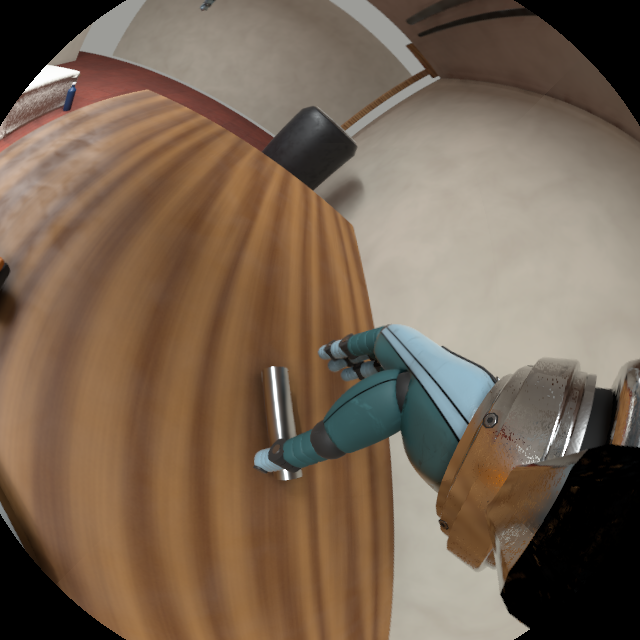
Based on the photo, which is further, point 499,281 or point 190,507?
point 499,281

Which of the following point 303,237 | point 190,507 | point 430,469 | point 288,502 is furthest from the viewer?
point 303,237

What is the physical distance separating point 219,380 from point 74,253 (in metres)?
0.156

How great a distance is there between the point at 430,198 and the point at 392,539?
1.365 m

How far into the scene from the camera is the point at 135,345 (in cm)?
11.4

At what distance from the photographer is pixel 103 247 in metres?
0.110

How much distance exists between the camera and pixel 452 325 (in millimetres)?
730

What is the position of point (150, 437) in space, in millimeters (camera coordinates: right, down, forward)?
(-104, 72, 98)

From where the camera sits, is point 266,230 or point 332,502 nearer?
point 332,502

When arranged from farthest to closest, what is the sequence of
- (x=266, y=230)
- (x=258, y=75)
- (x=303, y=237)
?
(x=258, y=75), (x=303, y=237), (x=266, y=230)

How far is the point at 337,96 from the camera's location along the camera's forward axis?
2411 millimetres

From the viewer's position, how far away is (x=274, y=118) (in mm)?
2723

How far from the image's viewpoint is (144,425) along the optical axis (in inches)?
3.87

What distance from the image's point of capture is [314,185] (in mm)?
1425

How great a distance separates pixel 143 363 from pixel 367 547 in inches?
11.38

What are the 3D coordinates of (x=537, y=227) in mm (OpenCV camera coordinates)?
(849, -361, 532)

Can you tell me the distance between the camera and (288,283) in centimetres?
25.7

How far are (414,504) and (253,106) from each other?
16.023ft

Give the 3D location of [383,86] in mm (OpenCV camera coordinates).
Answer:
(1052, -3867, 2179)

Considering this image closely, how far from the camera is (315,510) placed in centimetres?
15.0

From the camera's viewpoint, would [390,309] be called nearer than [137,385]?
No

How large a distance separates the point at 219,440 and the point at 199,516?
5.9cm

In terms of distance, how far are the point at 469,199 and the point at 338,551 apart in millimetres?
1276
